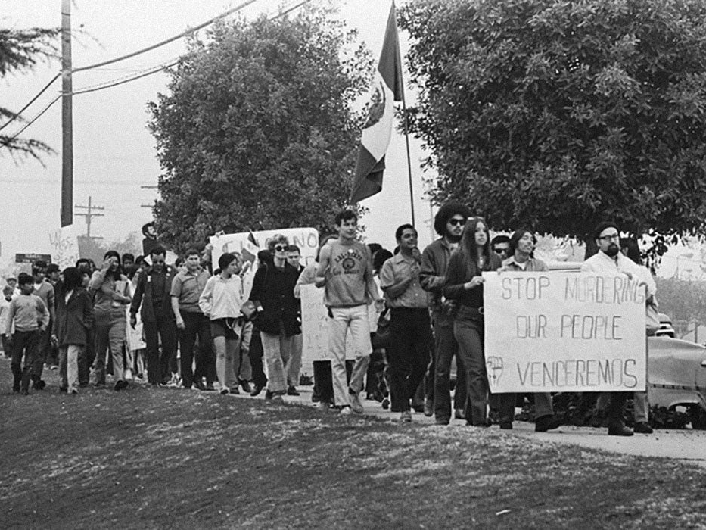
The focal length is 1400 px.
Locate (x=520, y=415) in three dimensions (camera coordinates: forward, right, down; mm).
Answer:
(13048, 1563, 1398)

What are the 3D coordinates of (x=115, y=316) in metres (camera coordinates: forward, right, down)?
(18.09, -3.06, 0.67)

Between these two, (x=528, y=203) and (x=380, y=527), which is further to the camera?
(x=528, y=203)

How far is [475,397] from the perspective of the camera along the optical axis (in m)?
11.4

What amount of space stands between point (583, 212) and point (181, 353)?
7911 millimetres

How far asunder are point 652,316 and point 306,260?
751cm

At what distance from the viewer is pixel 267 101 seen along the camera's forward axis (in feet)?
111

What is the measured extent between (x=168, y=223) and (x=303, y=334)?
2036 cm

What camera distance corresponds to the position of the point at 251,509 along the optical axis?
9616 millimetres

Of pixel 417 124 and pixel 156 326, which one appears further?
pixel 417 124

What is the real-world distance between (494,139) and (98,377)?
8.01m

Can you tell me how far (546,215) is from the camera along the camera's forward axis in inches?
896

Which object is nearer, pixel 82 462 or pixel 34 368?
pixel 82 462

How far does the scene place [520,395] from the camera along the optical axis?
14281 mm

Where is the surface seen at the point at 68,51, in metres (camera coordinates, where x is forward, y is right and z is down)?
(29.46, -5.96, -4.48)

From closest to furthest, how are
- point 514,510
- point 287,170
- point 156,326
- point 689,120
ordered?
point 514,510
point 156,326
point 689,120
point 287,170

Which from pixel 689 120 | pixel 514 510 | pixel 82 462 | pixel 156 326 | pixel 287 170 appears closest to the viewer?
pixel 514 510

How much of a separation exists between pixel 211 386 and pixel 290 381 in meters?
2.21

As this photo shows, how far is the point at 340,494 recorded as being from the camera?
30.2 feet

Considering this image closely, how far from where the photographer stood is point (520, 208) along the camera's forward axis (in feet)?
74.2

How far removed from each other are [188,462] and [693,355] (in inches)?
184

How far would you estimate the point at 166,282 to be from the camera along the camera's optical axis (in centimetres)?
1779

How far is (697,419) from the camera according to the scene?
12713 mm
